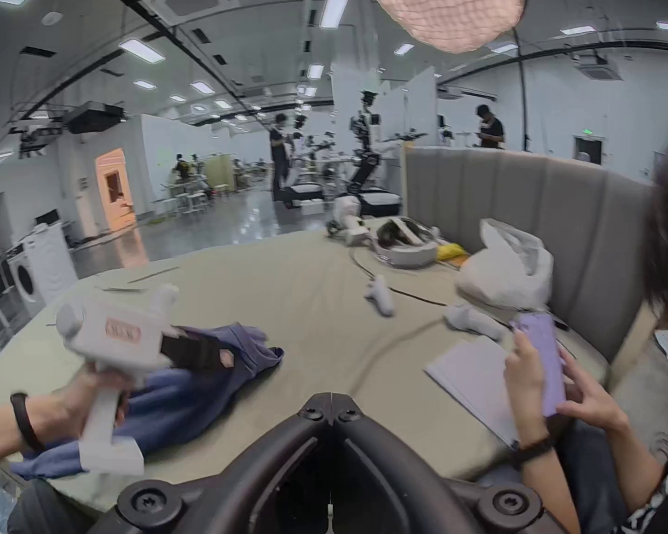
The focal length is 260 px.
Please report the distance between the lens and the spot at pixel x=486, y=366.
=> 15.8 inches.
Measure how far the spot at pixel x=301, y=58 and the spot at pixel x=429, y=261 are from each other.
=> 344.8 inches.
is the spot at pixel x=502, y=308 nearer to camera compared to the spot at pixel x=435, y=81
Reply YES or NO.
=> YES.
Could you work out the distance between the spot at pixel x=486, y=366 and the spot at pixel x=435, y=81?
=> 116.0 inches.
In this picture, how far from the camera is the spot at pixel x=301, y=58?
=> 255.3 inches.
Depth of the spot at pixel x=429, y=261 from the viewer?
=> 30.1 inches.
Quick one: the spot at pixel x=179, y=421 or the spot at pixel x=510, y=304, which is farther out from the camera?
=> The spot at pixel x=510, y=304.
